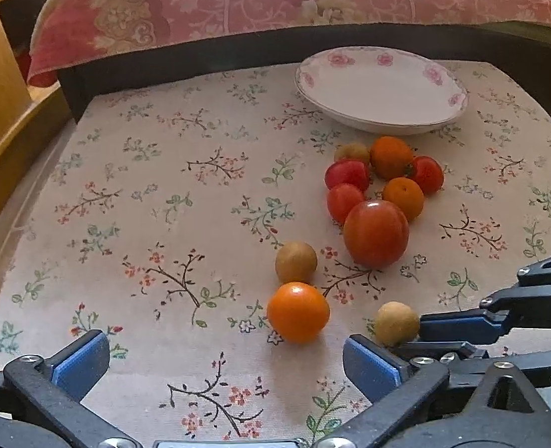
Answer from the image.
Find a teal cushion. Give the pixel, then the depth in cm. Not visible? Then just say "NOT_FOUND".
NOT_FOUND
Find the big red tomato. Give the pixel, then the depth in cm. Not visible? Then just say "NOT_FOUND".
(x=376, y=234), 21.8 cm
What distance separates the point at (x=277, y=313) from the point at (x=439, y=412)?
I'd say 12.1 cm.
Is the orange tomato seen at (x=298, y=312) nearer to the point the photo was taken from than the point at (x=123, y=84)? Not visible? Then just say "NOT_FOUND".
yes
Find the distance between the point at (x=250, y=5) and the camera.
Maybe 40.7 cm.
